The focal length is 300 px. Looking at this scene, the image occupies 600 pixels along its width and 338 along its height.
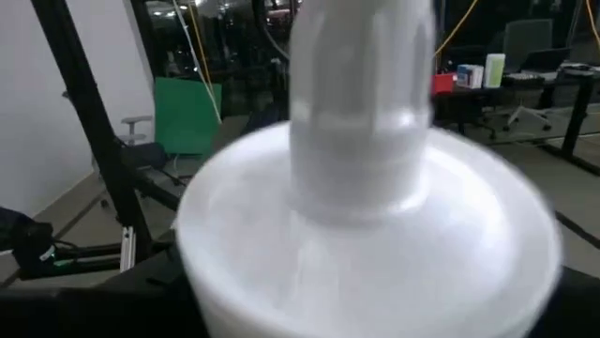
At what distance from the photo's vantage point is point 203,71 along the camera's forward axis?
3421 mm

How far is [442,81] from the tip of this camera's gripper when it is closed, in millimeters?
2298

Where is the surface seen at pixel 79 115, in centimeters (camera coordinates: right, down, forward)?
(-40.2, -9.3, 53.4)

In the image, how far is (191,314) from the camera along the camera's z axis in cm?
6.7

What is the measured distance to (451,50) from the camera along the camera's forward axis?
3221 millimetres

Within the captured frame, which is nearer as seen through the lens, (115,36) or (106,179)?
(106,179)

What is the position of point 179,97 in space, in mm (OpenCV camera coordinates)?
(-1378, -779, 3311)

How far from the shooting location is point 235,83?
11.565 ft

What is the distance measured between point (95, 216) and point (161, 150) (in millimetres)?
767

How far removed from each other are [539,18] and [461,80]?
6.154 feet

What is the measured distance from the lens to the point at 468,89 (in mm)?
2149

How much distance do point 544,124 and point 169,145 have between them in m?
4.15

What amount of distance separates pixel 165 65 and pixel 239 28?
3.061 feet

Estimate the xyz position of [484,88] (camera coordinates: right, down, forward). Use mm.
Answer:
(1263, -565, 2143)

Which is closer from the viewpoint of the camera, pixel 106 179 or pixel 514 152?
pixel 106 179

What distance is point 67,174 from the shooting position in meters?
2.88

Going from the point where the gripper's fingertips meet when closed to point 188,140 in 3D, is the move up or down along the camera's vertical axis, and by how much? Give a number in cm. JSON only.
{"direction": "up", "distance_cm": 31.9}

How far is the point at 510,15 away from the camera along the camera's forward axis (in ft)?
10.34

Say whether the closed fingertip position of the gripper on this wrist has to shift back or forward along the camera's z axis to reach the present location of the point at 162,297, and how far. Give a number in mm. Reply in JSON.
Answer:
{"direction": "back", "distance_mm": 54}

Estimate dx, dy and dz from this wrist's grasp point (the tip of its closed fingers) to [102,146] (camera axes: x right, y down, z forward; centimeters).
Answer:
(-38.8, -5.9, 45.2)

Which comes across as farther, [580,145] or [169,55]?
[169,55]

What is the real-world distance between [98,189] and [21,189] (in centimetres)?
61.9

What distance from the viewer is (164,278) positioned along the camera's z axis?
6.1cm

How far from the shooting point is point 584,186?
2.31m

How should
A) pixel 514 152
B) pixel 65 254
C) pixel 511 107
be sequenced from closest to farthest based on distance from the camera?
pixel 65 254 → pixel 514 152 → pixel 511 107

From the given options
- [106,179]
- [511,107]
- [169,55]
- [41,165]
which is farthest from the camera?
[511,107]

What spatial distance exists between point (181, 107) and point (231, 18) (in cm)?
109.9
